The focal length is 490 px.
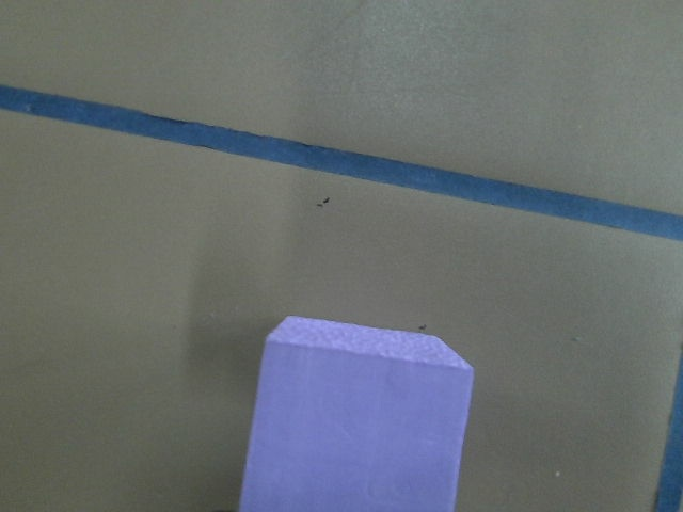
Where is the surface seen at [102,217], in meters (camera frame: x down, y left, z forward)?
(-0.015, 0.099, 0.203)

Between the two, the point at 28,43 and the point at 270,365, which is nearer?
the point at 270,365

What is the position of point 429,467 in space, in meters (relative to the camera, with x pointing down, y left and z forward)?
(0.060, -0.024, 0.138)

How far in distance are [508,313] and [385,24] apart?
0.424 feet

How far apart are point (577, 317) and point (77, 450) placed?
210mm

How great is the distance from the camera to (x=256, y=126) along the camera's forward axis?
8.01 inches

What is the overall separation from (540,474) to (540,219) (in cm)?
10.3

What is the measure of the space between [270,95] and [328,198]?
0.161 feet

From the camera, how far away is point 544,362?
0.199 meters

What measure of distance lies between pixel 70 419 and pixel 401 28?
210 mm

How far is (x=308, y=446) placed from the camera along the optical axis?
0.452ft

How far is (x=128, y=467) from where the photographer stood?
199mm

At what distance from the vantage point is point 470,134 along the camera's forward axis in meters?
0.202

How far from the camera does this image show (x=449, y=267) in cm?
20.1

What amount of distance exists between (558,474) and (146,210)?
0.649ft

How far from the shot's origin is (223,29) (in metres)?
0.205

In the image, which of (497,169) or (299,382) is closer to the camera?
(299,382)

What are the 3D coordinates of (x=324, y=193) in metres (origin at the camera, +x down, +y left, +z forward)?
(-0.025, 0.007, 0.202)

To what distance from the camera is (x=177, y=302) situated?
0.660 feet

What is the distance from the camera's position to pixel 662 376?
0.651ft

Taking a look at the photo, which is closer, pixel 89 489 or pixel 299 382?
pixel 299 382
